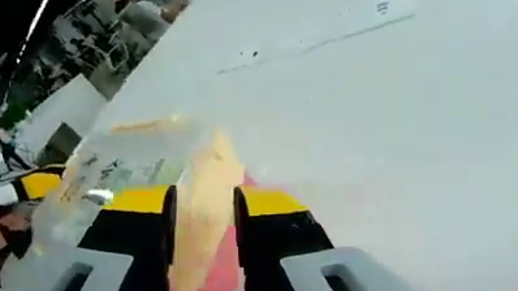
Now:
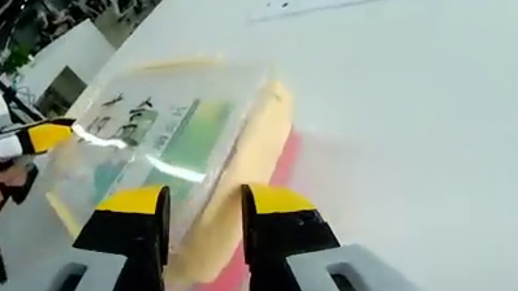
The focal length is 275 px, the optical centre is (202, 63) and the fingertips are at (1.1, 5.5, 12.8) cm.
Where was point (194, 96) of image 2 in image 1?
[159, 156]
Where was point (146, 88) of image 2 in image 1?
[116, 149]
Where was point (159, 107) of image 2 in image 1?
[130, 166]
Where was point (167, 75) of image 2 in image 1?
[134, 137]
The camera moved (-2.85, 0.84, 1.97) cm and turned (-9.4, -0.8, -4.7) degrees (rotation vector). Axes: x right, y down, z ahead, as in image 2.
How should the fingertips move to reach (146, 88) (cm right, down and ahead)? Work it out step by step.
Match in image 1: (116, 149)
Lens distortion: too large to triangulate
Depth: about 22.6 cm
Right of the camera: about -4.7 cm
Down from the camera: about 2.2 cm
From the fingertips = (right, down, depth) - fingertips = (-4.7, 2.2, 22.6) - (1.1, 5.5, 12.8) = (-5.8, -3.3, 9.8) cm
If I closed now, would that point be between the fingertips? no
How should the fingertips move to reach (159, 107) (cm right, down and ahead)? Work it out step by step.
Match in image 1: (130, 166)
Lens distortion: too large to triangulate
Depth: about 19.3 cm
Right of the camera = (x - centre x) * depth / focal length = (159 - 202) * 19.3 / 275 = -3.0 cm
Down from the camera = (y - centre y) * depth / focal length = (107 - 63) * 19.3 / 275 = 3.1 cm
From the fingertips = (right, down, depth) - fingertips = (-3.0, 3.1, 19.3) - (1.1, 5.5, 12.8) = (-4.1, -2.4, 6.5) cm
If I closed now, would that point be between the fingertips? no
